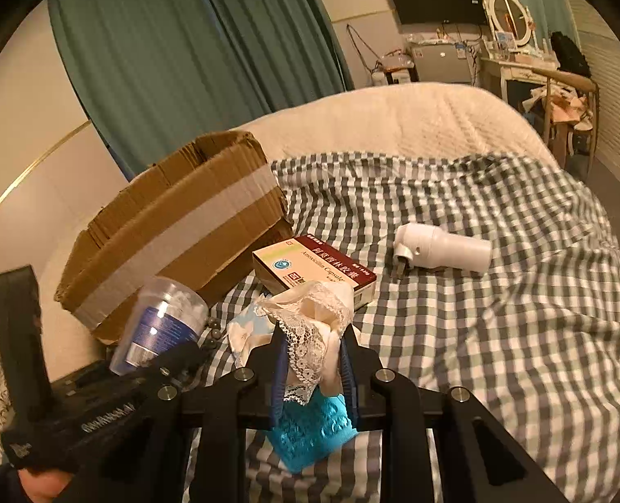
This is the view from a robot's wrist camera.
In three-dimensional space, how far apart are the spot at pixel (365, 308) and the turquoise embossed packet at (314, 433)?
11.8 cm
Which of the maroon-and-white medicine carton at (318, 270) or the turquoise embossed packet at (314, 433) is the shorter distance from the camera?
the turquoise embossed packet
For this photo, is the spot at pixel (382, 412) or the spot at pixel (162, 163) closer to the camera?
the spot at pixel (382, 412)
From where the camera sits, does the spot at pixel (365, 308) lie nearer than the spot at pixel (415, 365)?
no
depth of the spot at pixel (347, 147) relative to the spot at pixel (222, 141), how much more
8.0 cm
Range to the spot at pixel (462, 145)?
29.8 cm
